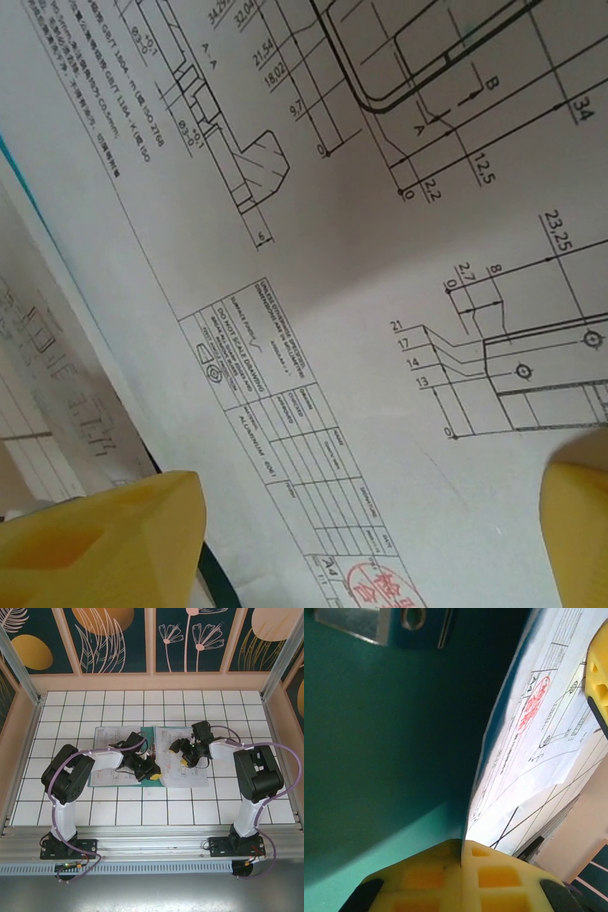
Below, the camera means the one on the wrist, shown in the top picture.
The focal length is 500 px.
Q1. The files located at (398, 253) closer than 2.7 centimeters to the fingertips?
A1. Nope.

